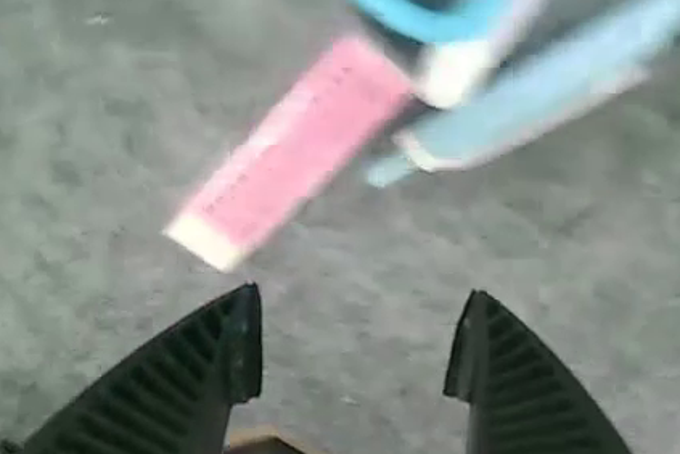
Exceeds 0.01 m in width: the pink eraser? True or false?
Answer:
True.
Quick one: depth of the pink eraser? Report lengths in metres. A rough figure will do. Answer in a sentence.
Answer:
It's about 0.16 m away.
